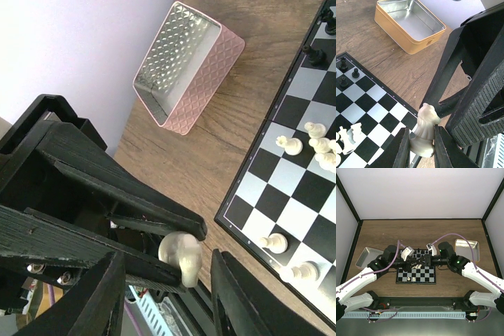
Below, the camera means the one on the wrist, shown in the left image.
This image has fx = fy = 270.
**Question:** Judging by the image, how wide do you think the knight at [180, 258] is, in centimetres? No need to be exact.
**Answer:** Roughly 2cm.

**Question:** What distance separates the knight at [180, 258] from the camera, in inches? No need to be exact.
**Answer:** The camera is 4in from the knight at [180, 258].

